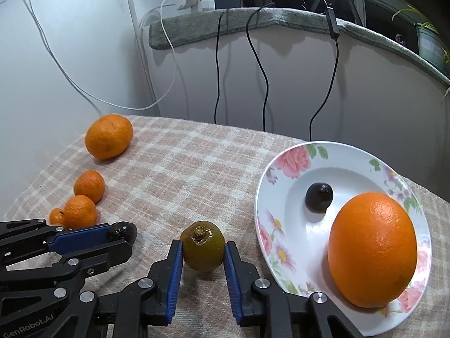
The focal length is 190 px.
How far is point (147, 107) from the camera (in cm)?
50.2
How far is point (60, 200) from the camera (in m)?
0.21
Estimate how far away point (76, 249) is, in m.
0.13
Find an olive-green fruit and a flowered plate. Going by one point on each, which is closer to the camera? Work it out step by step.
Olive-green fruit: pixel (203, 246), depth ~ 11.2 cm
Flowered plate: pixel (272, 200), depth ~ 13.7 cm
Comparison: 11.2 < 13.7
Closer: olive-green fruit
